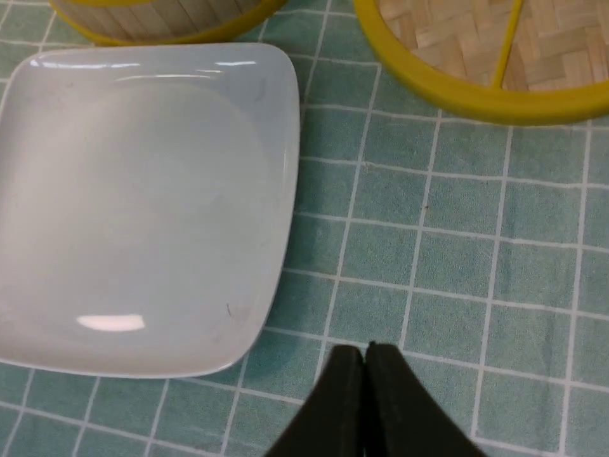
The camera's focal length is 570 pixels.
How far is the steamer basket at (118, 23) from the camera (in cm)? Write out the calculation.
True size: about 14.7 cm
Edge pixels: (68, 22), (259, 22)
Size in pixels = 259 - 68 = 191 px
Distance from the camera = focal length * true size / size in pixels = 570 * 14.7 / 191 = 43.9 cm
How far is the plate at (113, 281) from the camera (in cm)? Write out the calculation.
True size: about 23.9 cm
Edge pixels: (99, 375), (146, 47)
Size in pixels = sqrt((146 - 99)^2 + (375 - 47)^2) = 331 px
Distance from the camera = focal length * true size / size in pixels = 570 * 23.9 / 331 = 41.2 cm
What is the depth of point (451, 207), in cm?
36.7
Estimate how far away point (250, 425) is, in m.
0.350
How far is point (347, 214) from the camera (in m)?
0.380
